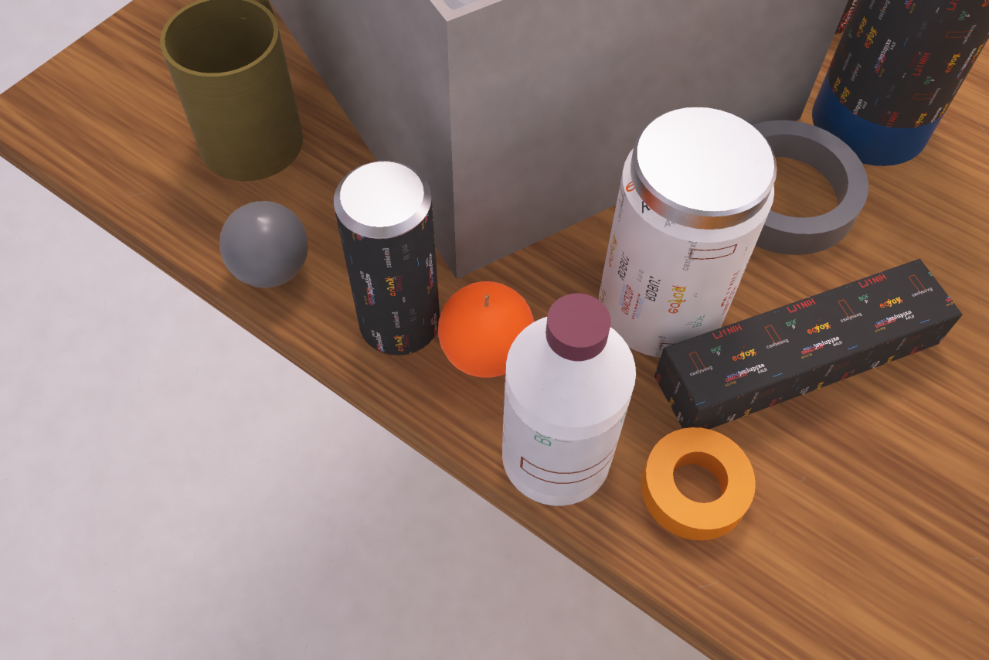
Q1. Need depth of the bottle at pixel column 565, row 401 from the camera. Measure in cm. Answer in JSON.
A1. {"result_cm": 46.3}

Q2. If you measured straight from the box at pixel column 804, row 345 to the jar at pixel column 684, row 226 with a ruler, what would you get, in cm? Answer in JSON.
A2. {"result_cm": 13.4}

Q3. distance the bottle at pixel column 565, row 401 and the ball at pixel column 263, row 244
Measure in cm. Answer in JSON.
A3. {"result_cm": 24.0}

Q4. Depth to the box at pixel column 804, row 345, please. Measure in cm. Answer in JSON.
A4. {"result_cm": 57.6}

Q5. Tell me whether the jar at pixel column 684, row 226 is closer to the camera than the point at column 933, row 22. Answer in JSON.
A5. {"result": true}

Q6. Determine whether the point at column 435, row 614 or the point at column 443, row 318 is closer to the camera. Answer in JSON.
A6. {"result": "point at column 443, row 318"}

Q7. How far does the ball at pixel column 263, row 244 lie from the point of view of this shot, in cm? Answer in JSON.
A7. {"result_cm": 59.5}

